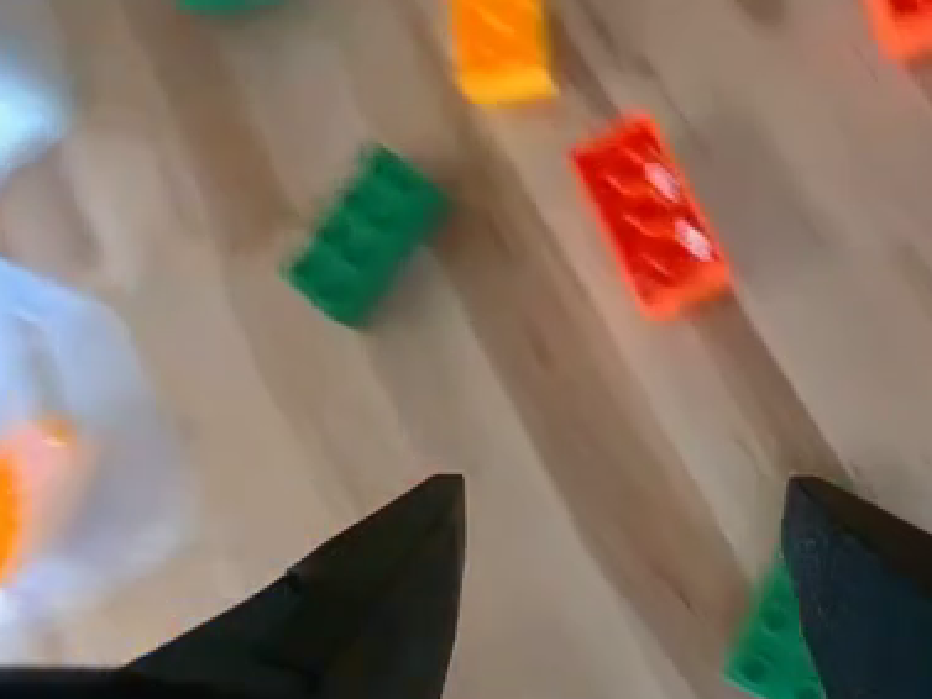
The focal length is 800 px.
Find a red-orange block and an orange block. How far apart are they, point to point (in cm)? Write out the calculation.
Red-orange block: at (646, 208), depth: about 26.5 cm
Orange block: at (488, 70), depth: about 28.9 cm
Offset in the image plane: about 7.8 cm
Depth offset = 28.9 - 26.5 = 2.4 cm
Total distance = sqrt(offset in the image plane^2 + depth offset^2) = sqrt(7.8^2 + 2.4^2) = 8.2 cm
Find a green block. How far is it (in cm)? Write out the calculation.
Location: (389, 211)
Opposite edges: (314, 305), (414, 170)
Size in the image = sqrt((414 - 314)^2 + (305 - 170)^2) = 168 px
True size: about 6.2 cm
Depth = focal length * true size / size in the image = 800 * 6.2 / 168 = 29.5 cm
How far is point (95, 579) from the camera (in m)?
0.33
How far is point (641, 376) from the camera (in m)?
0.28
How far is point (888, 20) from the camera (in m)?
0.25
